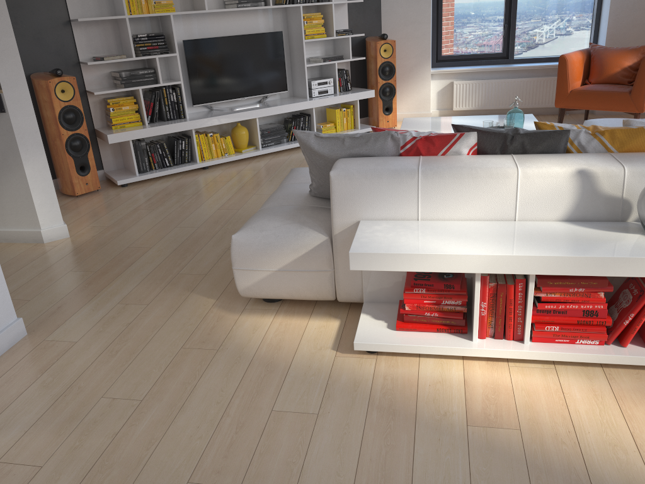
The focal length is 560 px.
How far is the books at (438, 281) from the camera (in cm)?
241.9
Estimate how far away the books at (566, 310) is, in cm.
232.1
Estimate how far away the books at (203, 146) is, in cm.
560.0
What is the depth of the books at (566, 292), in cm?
228.1
